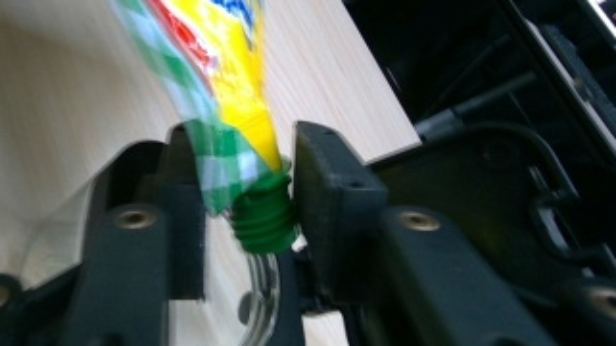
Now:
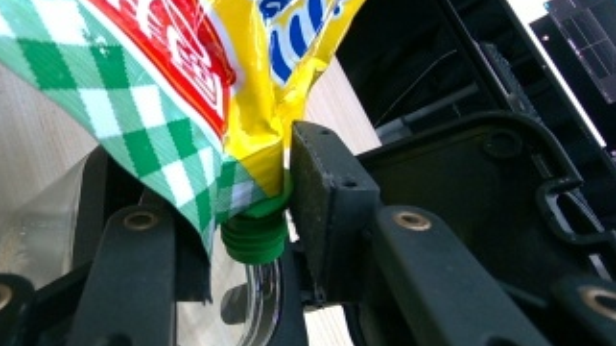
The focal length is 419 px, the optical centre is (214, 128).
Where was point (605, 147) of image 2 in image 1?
out of view
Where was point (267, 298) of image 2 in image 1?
[268, 303]
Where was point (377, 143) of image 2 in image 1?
[415, 139]
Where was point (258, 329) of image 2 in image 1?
[257, 332]
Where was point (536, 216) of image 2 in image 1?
[530, 227]
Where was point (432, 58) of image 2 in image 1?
[486, 44]
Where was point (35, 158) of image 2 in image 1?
[63, 170]
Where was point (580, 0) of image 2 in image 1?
out of view
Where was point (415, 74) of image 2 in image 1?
[467, 61]
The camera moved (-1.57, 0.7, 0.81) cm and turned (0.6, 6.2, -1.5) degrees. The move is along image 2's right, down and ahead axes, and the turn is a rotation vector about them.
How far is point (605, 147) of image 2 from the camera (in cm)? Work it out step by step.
Match in image 1: out of view, so can't triangulate
Estimated depth ≈ 136.0 cm
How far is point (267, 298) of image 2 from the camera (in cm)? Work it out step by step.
Match in image 1: (268, 303)
Lens distortion: small
With the camera's turn undone = (268, 303) rotated by (-0.6, -6.2, 1.5) degrees = (218, 308)
Disparity in x = 218 − 267 = -49 px
Pixels from centre = 218 − 214 = 4 px
Depth = (focal length × move right − pixels from centre × move ahead) / disparity = (419 × (-1.57) − 4 × 0.81) / (-49) = (-657.83 − 3.24) / (-49) = -661.07 / (-49) = 13.5 cm
